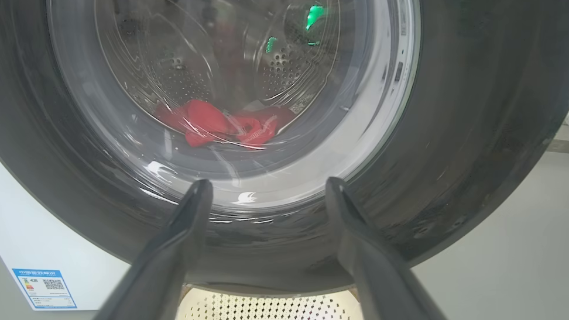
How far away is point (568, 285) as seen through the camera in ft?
2.541

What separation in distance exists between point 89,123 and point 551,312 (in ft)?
3.369

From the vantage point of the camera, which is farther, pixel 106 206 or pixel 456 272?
pixel 456 272

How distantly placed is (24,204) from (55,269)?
0.433ft

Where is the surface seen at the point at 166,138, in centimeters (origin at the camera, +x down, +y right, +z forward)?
(-2.8, -15.8, 37.2)

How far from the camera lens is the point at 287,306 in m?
0.508

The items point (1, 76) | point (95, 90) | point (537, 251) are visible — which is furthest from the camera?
point (537, 251)

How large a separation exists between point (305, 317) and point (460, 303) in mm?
394

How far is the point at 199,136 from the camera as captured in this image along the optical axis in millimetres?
391

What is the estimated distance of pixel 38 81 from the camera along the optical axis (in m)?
0.257

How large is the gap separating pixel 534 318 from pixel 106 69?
979 millimetres

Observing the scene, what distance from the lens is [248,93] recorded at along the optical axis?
0.386 meters

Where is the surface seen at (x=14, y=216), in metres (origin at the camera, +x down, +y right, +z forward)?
(0.073, -0.349, 0.337)

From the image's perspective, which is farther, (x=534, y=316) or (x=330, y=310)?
(x=534, y=316)

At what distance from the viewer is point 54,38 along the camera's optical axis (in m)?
0.258

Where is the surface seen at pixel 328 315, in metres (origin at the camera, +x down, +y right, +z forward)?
(0.278, 0.077, 0.506)

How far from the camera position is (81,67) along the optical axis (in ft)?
0.931

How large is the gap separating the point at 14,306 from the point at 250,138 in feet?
1.748

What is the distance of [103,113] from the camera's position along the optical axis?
0.312 m

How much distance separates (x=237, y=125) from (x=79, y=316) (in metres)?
0.449

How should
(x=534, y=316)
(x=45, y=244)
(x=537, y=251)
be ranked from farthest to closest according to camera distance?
(x=537, y=251) > (x=534, y=316) > (x=45, y=244)

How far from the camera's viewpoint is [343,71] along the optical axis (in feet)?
1.125

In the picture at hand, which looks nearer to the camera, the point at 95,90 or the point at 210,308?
the point at 95,90
